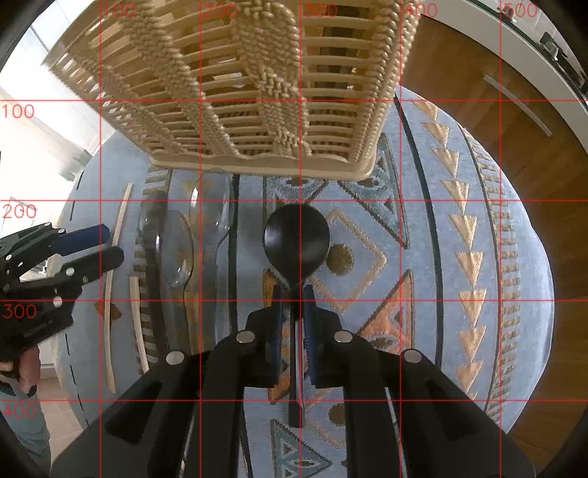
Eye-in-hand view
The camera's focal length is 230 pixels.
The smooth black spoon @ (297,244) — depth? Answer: 117 millimetres
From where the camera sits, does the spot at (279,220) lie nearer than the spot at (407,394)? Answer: no
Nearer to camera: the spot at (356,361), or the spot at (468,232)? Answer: the spot at (356,361)
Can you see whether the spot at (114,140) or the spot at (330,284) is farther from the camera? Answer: the spot at (114,140)
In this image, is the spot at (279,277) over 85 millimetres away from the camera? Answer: yes
